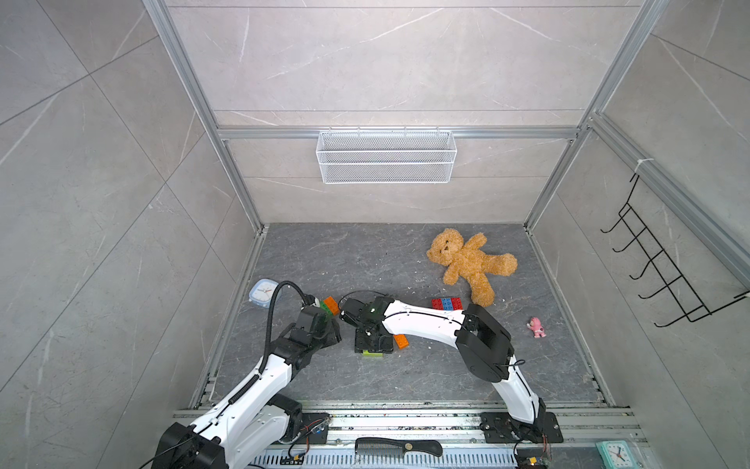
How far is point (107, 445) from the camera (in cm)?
58.9
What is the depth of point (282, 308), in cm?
98.3
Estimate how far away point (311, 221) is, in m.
1.254
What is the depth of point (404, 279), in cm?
105.9
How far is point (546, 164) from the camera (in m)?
1.048
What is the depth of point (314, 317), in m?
0.659
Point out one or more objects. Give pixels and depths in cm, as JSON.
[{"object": "pink small toy", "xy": [534, 323], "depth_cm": 91.6}, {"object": "black comb", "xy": [365, 444], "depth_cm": 72.7}, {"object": "white wire mesh basket", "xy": [425, 160], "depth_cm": 90.0}]
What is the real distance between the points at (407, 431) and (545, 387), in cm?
41.7
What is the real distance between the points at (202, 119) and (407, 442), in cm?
109.8
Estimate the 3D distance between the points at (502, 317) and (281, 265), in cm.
82.3
